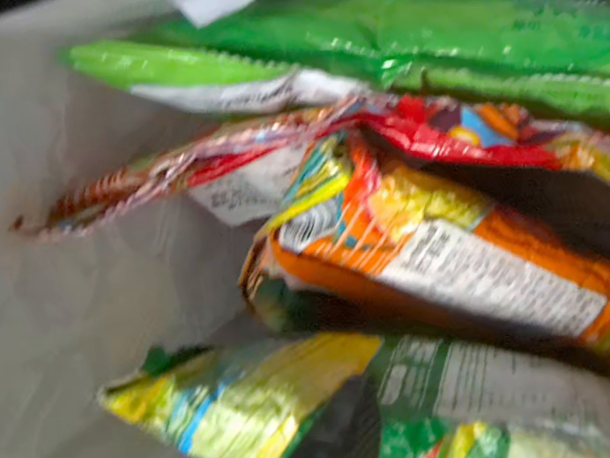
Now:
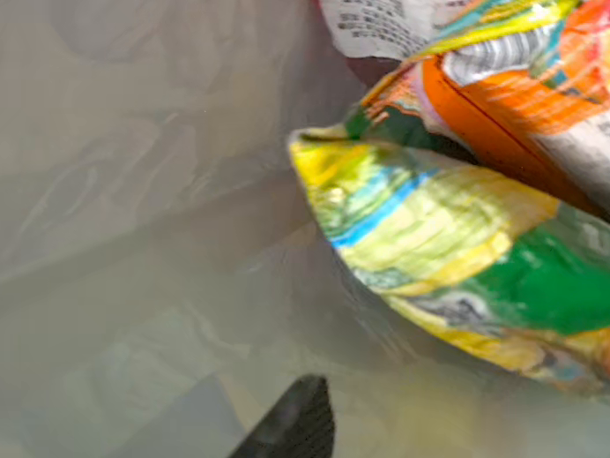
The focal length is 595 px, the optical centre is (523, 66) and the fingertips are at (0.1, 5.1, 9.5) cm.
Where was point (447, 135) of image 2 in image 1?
[310, 289]
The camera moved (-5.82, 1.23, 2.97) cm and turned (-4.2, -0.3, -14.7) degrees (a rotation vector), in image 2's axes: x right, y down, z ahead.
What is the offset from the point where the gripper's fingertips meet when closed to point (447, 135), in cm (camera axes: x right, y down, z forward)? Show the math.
Match in image 1: (310, 289)
Lens distortion: small
Without the rotation = (310, 289) rotated by (4.2, 0.3, 14.7) degrees = (275, 182)
Disparity in x = 275 - 447 = -172 px
Pixels from centre = 275 - 523 = -248 px
Depth = (focal length × move right - pixels from centre × move ahead) / disparity = (595 × (-5.82) - (-248) × 2.97) / (-172) = (-3462.9 - (-736.56)) / (-172) = -2726.34 / (-172) = 15.9 cm
Right of the camera = (x - centre x) × depth / focal length = (447 - 523) × 15.9 / 595 = -2.0 cm
Down from the camera = (y - centre y) × depth / focal length = (135 - 66) × 15.9 / 595 = 1.8 cm
Offset = (right, down, depth) - fingertips = (-2.0, 1.8, 15.9) - (0.1, 5.1, 9.5) = (-2.1, -3.3, 6.4) cm
Is that point where the fingertips would close? no
